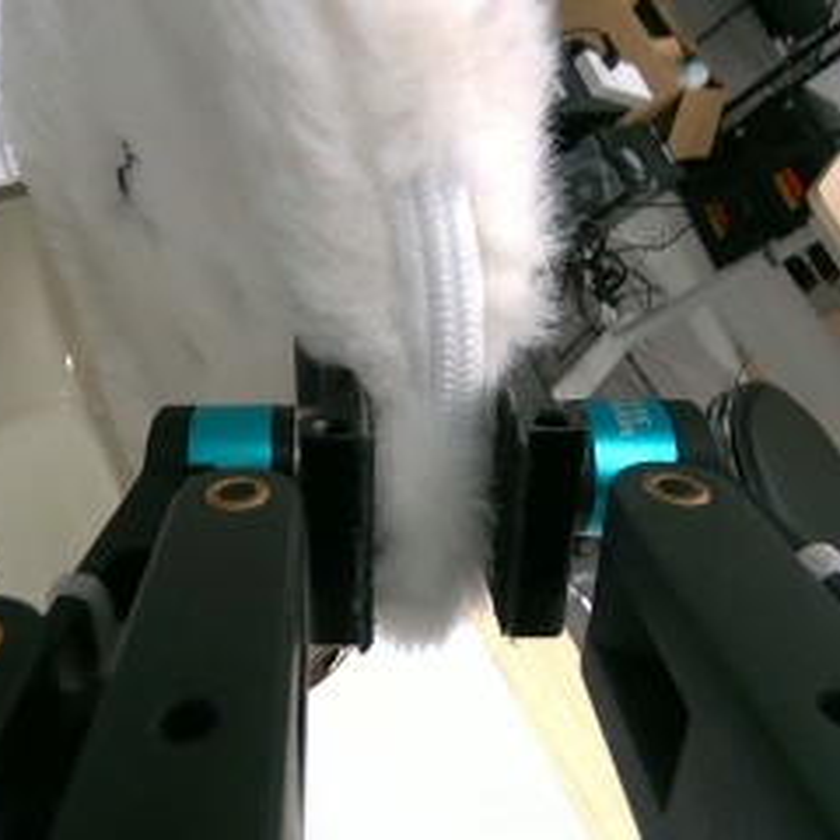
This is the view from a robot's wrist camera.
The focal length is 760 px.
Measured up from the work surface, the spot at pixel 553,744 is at 0.0in.
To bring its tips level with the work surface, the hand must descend 6.0in.
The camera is 9.0in above the work surface.
